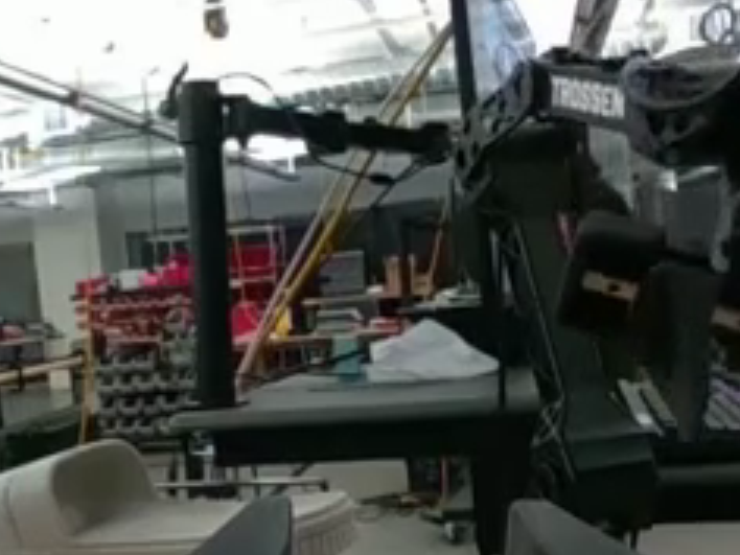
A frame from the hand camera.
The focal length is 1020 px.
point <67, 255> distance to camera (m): 5.123
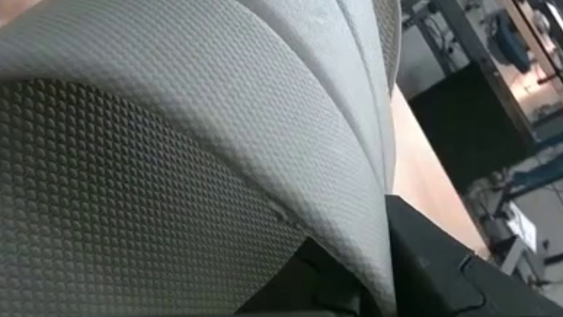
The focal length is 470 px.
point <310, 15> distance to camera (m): 0.094
